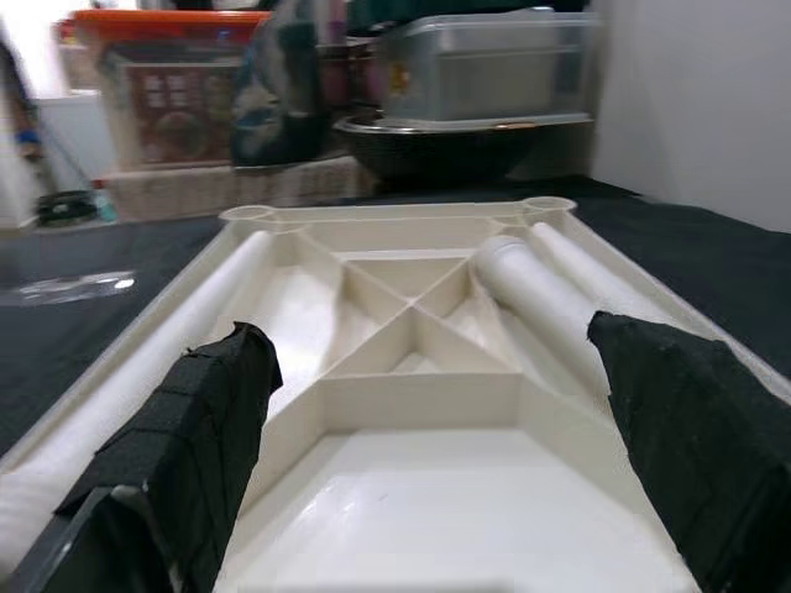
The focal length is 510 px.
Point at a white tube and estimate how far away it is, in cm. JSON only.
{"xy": [548, 303], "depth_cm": 29.2}
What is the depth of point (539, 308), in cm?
29.5
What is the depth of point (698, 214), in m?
0.596
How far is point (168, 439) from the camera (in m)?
0.063
